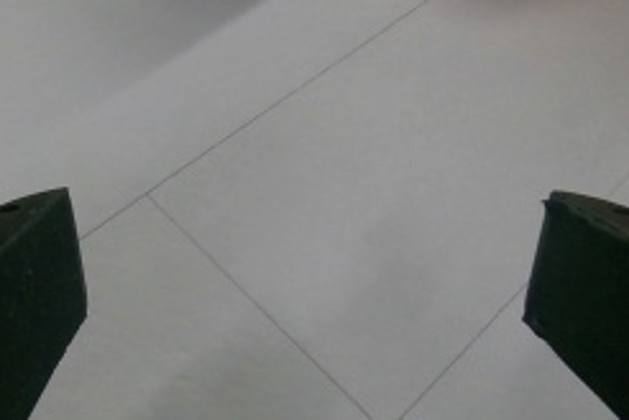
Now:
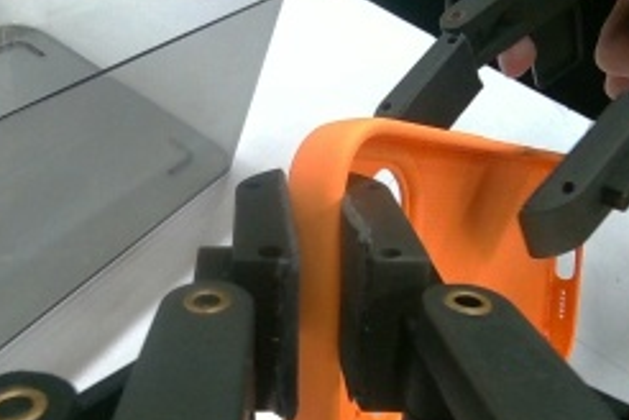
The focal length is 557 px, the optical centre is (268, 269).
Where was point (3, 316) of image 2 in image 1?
out of view
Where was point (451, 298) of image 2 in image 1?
moved
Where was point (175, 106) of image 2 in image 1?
out of view
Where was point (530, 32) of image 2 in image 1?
moved
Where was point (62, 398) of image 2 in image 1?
on the gripper
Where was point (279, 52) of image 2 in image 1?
out of view
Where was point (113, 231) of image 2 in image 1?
out of view
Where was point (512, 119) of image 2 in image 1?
out of view
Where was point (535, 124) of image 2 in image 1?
out of view
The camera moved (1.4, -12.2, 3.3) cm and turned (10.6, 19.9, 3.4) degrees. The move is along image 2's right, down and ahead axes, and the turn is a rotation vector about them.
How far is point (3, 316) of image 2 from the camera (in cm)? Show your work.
Same point in image 1: out of view, so can't triangulate
Estimated depth ≈ 18.9 cm
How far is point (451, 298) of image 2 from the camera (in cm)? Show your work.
Same point in image 1: it moved, so can't triangulate
Estimated depth ≈ 7.6 cm
